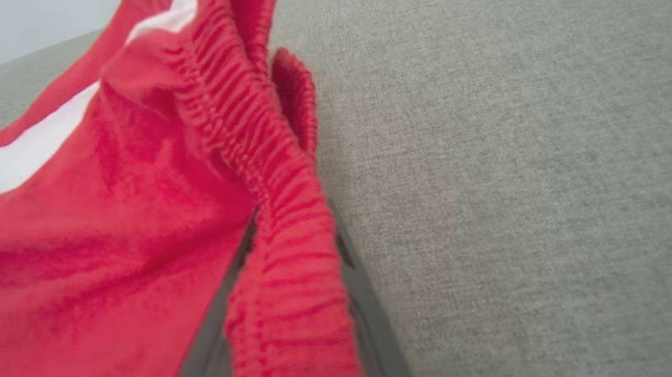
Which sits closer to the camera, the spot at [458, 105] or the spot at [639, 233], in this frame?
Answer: the spot at [639, 233]
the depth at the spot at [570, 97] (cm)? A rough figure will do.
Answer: about 15 cm
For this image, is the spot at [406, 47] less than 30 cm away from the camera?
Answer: yes
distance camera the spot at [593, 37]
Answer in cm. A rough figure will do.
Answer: about 16 cm
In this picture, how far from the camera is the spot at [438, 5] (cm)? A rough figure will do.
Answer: about 21 cm
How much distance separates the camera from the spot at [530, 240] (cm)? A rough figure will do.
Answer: about 12 cm
